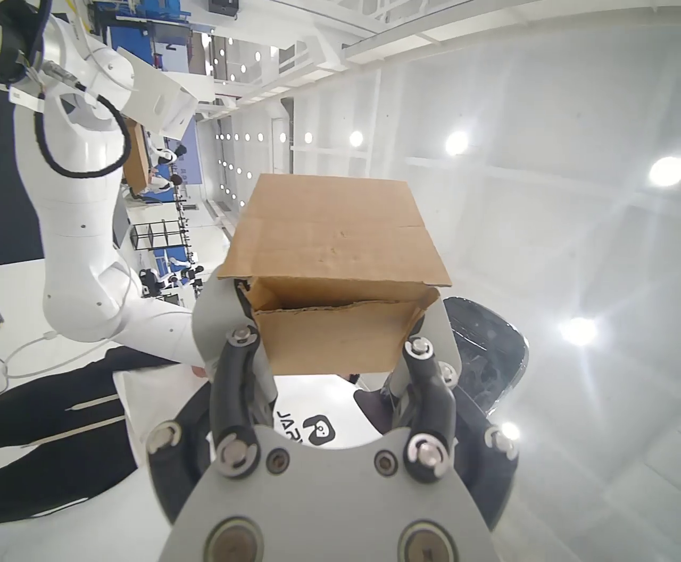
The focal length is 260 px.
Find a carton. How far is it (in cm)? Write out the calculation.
Pixel: (329, 250)
Edges: (217, 274), (448, 274)
Apparent span = 448 − 217 = 231 px
Real span ≈ 8.7 cm
Depth = focal length × real span ÷ apparent span = 260 × 8.7 ÷ 231 = 9.8 cm
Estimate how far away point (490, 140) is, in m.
4.15
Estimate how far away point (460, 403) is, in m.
0.08
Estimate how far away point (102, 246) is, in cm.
34.1
